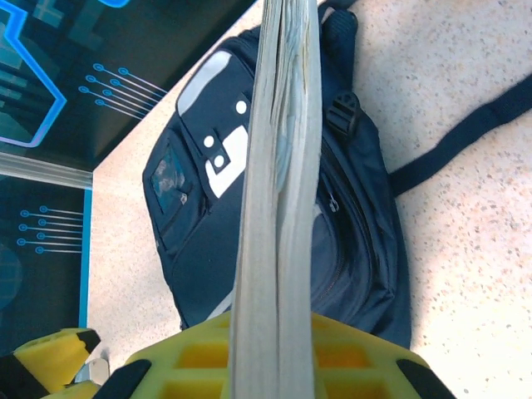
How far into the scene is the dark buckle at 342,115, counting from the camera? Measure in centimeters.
29.1 centimeters
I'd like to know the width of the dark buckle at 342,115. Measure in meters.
0.030 meters
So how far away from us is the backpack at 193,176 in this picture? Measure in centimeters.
42.3 centimeters
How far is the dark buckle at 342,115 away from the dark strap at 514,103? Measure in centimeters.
13.2 centimeters
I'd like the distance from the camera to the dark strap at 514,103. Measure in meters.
0.253 meters
